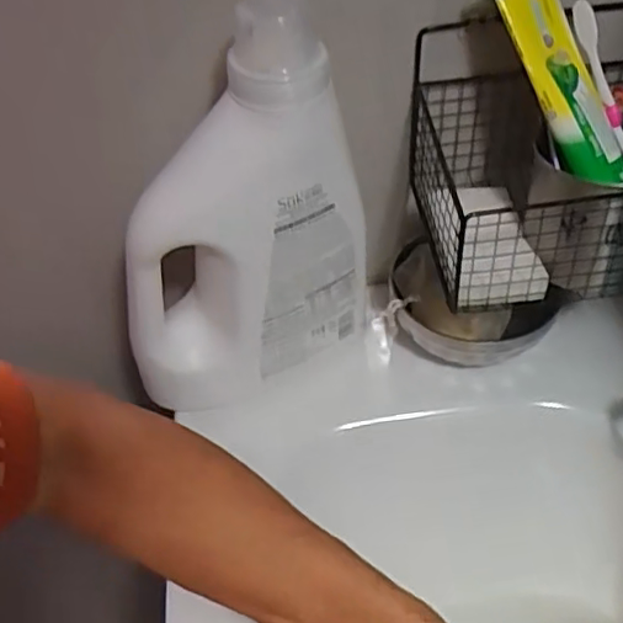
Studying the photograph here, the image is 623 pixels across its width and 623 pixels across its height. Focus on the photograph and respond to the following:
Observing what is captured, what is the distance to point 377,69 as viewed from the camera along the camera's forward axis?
0.523m

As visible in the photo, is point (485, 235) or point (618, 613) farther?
point (618, 613)

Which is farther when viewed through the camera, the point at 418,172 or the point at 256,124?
the point at 418,172

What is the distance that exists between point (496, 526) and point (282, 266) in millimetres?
273

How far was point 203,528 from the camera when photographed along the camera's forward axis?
306 millimetres

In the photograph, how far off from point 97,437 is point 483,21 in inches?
14.89

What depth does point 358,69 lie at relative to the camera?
20.69 inches

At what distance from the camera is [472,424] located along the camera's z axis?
22.59 inches

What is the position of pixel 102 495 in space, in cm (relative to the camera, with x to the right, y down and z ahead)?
(-9.1, 8.0, 31.2)

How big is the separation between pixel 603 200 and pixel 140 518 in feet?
1.030

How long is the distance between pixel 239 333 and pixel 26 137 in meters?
0.270

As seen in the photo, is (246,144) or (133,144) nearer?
(246,144)

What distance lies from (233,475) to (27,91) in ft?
1.315

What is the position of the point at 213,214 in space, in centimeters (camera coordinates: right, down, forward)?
(-6.2, -6.1, 45.5)

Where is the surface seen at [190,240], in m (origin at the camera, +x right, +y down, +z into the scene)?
(-0.078, -0.045, 0.460)

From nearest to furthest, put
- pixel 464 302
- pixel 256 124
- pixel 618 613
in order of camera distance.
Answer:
pixel 256 124, pixel 464 302, pixel 618 613

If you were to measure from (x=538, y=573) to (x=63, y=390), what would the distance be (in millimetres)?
412

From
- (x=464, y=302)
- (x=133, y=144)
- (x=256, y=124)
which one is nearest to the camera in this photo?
(x=256, y=124)

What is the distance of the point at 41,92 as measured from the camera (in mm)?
567

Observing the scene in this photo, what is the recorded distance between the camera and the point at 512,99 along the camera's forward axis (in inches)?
21.37

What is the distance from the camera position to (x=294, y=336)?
550mm

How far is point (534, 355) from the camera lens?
0.588 metres

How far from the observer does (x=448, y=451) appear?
0.580 m
